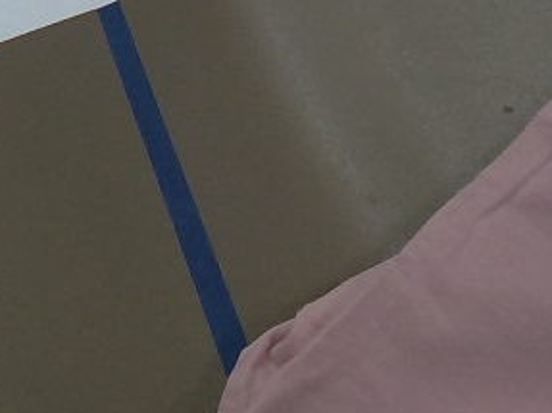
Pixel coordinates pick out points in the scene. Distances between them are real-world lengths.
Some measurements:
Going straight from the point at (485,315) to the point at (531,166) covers 0.06 m.
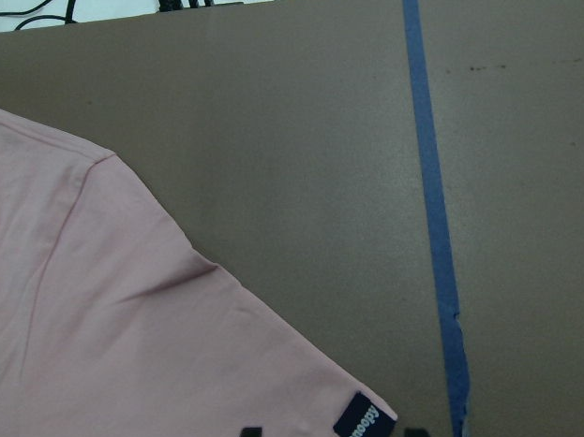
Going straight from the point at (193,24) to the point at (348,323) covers 0.23 m.
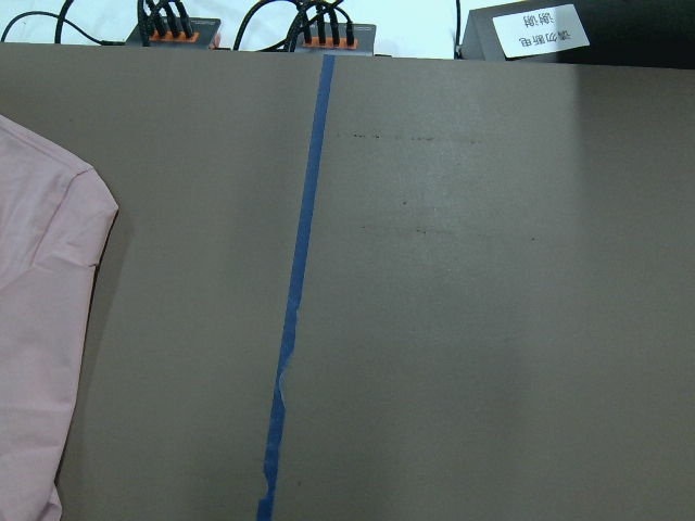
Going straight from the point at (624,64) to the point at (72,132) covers 0.50 m.
